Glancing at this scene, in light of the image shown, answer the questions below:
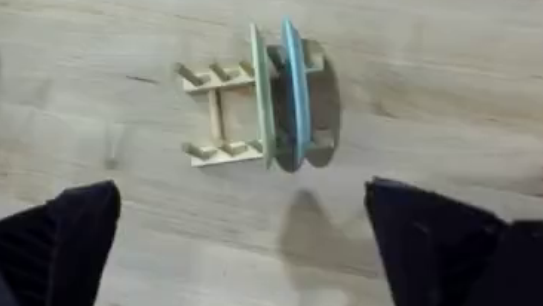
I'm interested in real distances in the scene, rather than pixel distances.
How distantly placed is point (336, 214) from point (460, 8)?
20.4cm

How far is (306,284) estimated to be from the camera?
1.525ft

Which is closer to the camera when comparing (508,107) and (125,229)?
(508,107)

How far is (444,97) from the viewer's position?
18.28 inches

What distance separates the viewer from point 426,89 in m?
0.467

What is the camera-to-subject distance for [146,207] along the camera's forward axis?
49.4 cm

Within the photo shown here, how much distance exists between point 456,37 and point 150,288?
1.130ft

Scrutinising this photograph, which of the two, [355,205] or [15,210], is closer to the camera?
[355,205]

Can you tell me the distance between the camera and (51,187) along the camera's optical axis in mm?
510

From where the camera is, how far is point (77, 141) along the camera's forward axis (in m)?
0.511

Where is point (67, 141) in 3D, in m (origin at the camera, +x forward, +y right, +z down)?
(0.513, -0.197, -0.011)

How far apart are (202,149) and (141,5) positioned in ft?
0.506

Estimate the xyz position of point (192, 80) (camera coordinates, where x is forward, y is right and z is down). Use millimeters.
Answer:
(486, -72, -65)

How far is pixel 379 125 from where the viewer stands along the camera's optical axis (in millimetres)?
470

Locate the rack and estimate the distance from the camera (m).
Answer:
(233, 112), 0.490 m

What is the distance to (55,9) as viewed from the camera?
531 millimetres

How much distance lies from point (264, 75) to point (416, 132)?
6.24 inches

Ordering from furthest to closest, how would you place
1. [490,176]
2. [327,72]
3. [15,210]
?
[15,210]
[327,72]
[490,176]
